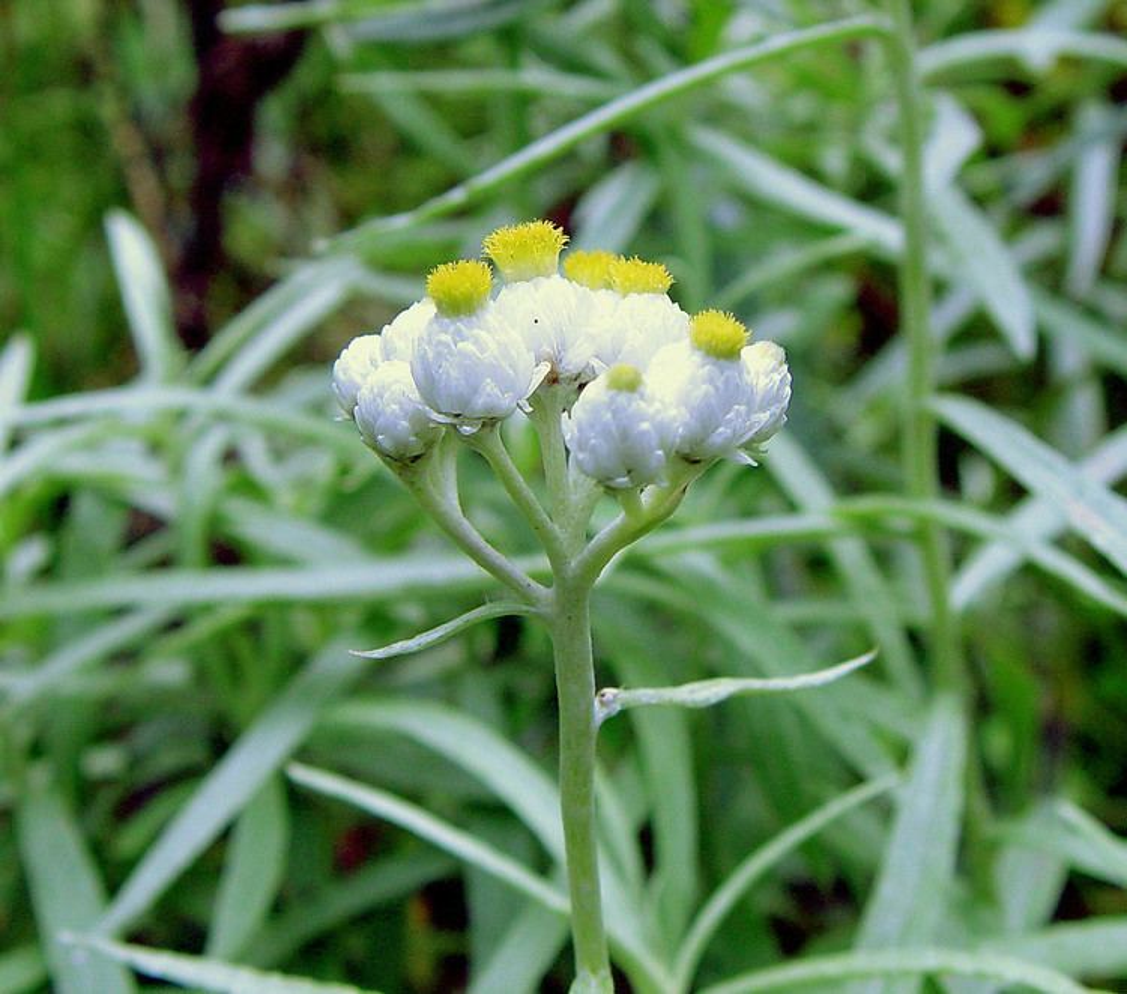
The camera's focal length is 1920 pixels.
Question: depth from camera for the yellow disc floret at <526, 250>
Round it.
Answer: It's about 0.11 m away.

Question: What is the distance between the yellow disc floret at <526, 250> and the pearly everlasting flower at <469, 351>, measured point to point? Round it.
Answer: ~0.01 m

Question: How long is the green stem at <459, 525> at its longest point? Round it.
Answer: Maybe 0.01 m.

